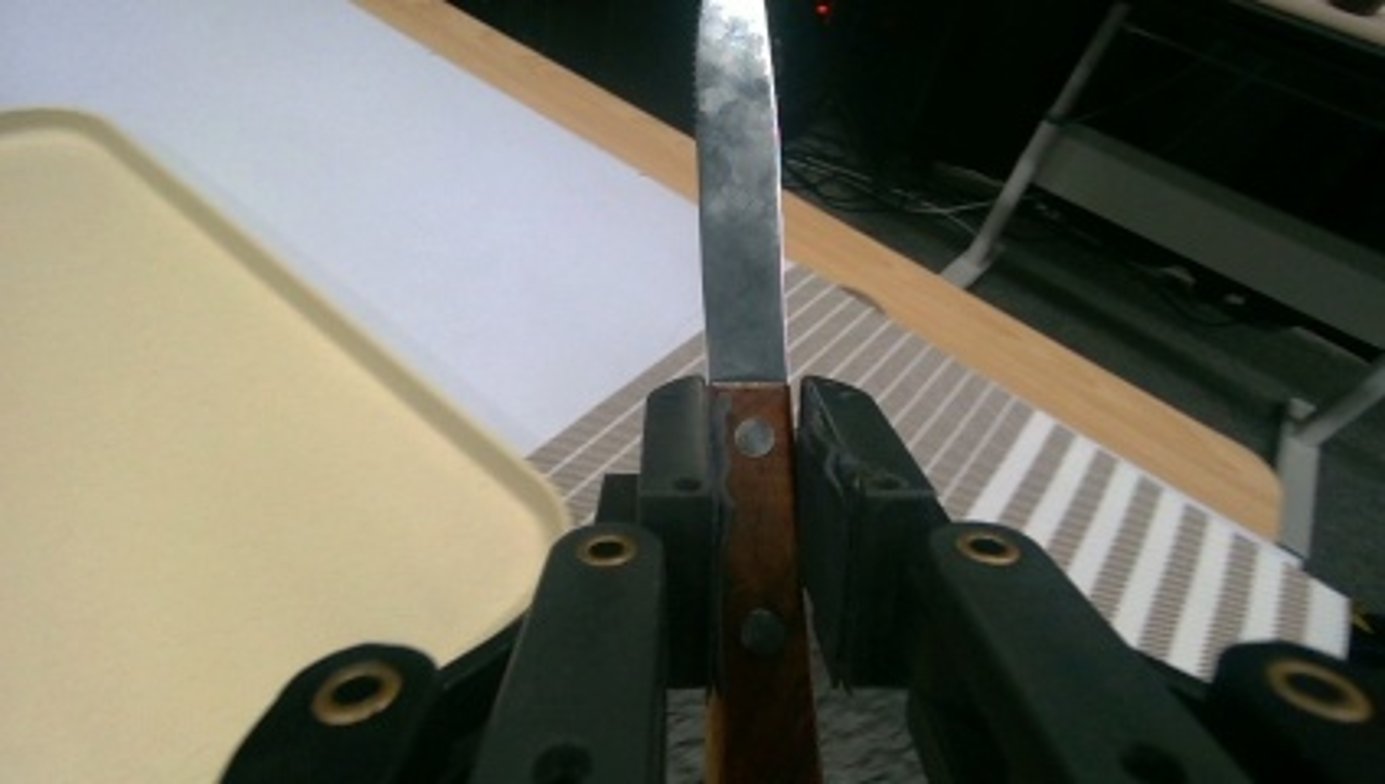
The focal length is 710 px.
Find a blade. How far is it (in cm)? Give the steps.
Position in the image: (736, 119)
Edge pixels: (699, 192), (780, 189)
Size in pixels = sqrt((780 - 699)^2 + (192 - 189)^2) = 81 px
True size ≈ 1.2 cm
Depth = focal length * true size / size in pixels = 710 * 1.2 / 81 = 10.5 cm
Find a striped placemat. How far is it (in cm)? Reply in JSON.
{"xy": [1190, 583], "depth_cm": 30.8}
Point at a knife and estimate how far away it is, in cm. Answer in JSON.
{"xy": [762, 723], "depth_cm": 7.9}
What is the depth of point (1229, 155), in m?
1.353
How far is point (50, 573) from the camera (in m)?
0.220
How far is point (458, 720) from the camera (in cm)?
6.2
